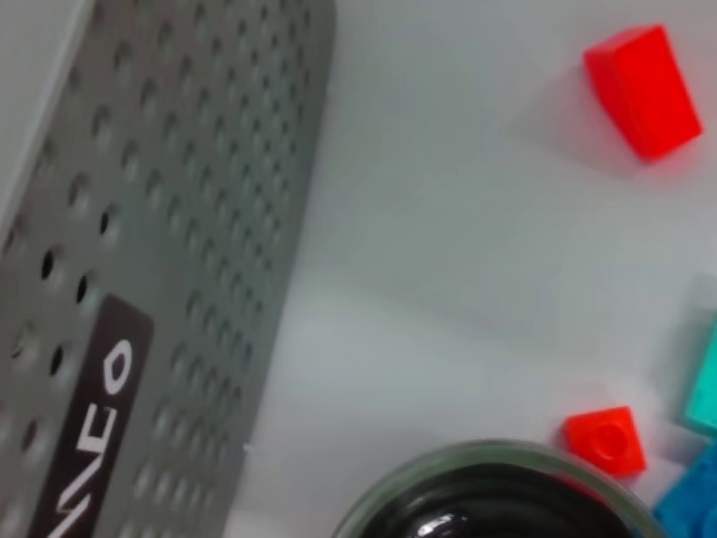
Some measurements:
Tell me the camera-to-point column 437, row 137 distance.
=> I'd estimate 10.2 in.
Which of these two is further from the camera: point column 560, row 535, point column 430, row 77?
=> Point column 430, row 77 is farther.
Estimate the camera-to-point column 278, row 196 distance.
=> Maybe 8.5 in.
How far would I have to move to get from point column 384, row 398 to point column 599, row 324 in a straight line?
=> ~2.3 in
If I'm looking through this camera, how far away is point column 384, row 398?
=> Estimated at 9.4 in.
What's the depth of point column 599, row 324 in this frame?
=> I'd say 9.4 in.
